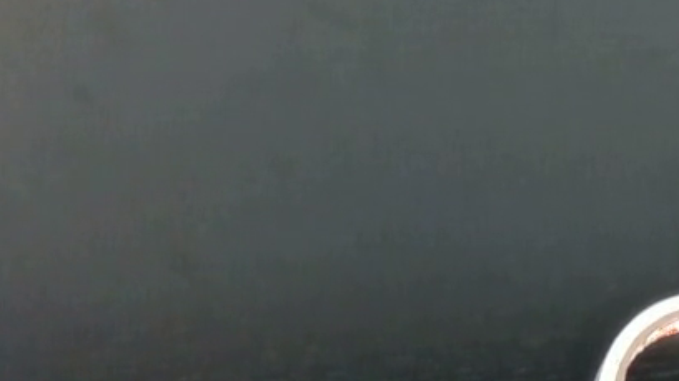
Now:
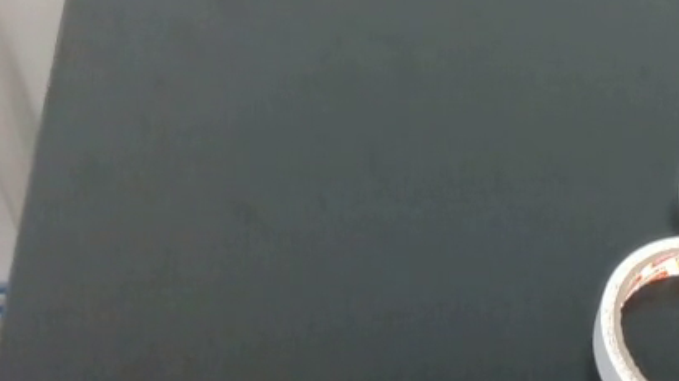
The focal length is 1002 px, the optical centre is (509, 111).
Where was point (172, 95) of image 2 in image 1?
[98, 108]
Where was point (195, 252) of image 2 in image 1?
[124, 318]
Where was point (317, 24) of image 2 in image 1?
[271, 6]
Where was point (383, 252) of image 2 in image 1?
[345, 311]
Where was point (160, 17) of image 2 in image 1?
[84, 2]
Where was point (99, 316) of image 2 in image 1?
out of view
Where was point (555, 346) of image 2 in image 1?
out of view
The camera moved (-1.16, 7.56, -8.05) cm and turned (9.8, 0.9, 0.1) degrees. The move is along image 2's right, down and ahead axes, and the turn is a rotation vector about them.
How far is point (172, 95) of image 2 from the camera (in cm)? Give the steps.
In image 1: (98, 108)
Lens distortion: small
With the camera's turn undone = (98, 108) rotated by (-9.8, -0.9, -0.1) degrees = (74, 282)
Parallax in y = 282 − 95 = 187 px
Pixels from centre = 282 − 111 = 171 px
Depth = (focal length × move down − pixels from centre × move ahead) / parallax = (1002 × 7.56 − 171 × (-8.05)) / 187 = (7575.12 − (-1376.55)) / 187 = 8951.67 / 187 = 47.9 cm
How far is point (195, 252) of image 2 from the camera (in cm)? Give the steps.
In image 1: (124, 318)
Lens distortion: small
With the camera's turn undone = (124, 318) rotated by (-9.8, -0.9, -0.1) degrees = (85, 508)
Parallax in y = 508 − 252 = 256 px
Pixels from centre = 508 − 111 = 397 px
Depth = (focal length × move down − pixels from centre × move ahead) / parallax = (1002 × 7.56 − 397 × (-8.05)) / 256 = (7575.12 − (-3195.85)) / 256 = 10770.97 / 256 = 42.1 cm
